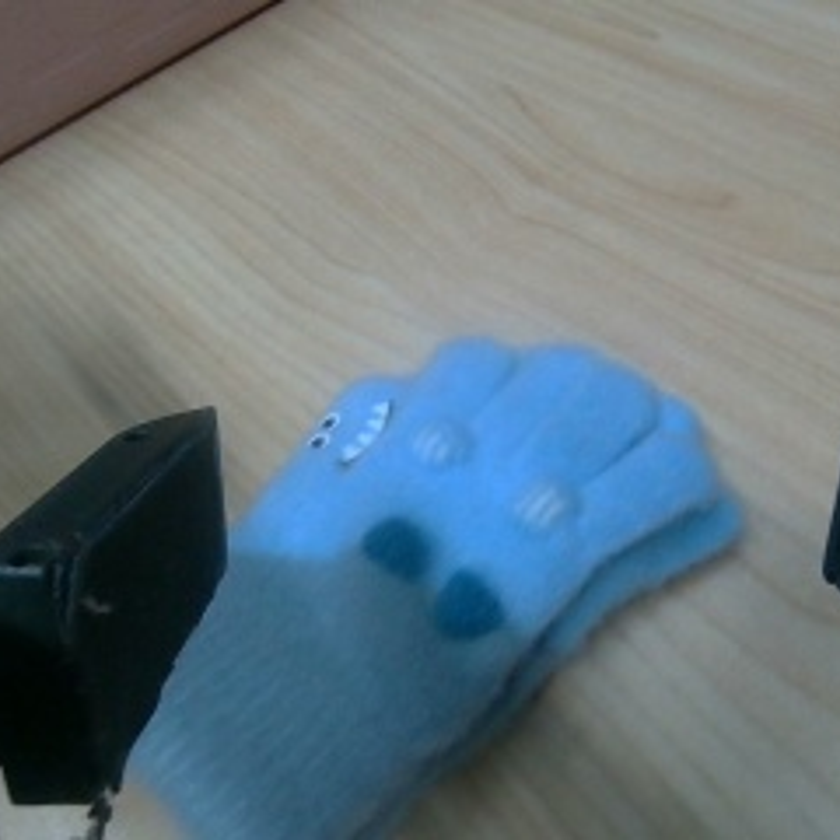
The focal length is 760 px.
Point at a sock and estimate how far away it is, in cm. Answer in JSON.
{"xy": [491, 477], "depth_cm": 16.5}
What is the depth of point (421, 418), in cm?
17.8
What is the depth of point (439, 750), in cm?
13.5
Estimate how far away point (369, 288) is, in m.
0.230
